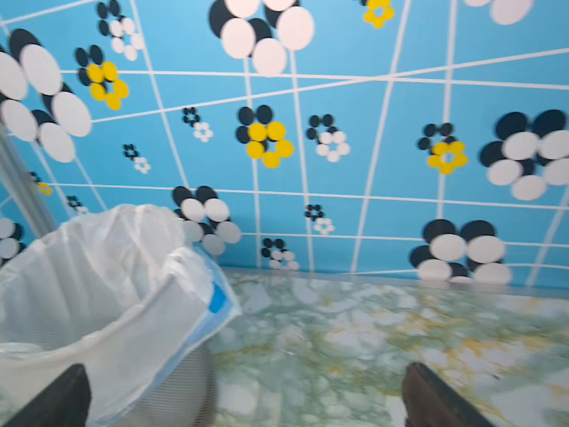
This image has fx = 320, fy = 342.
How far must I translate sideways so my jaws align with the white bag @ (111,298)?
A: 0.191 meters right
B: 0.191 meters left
B
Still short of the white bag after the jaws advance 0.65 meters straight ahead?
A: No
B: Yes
A
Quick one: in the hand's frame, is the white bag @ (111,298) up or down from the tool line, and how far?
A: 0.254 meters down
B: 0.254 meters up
A
